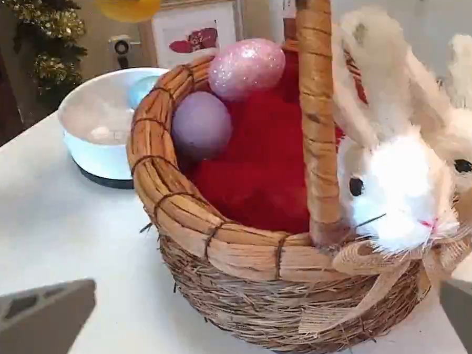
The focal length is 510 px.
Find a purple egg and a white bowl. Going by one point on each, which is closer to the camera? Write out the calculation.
Purple egg: pixel (200, 126), depth ≈ 33.8 cm
White bowl: pixel (92, 115), depth ≈ 51.4 cm
Depths: 33.8 < 51.4
Closer to the camera: purple egg
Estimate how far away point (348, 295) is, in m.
0.28
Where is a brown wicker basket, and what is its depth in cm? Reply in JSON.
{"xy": [256, 282], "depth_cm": 25.8}
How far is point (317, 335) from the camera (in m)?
0.30
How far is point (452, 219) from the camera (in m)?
0.23
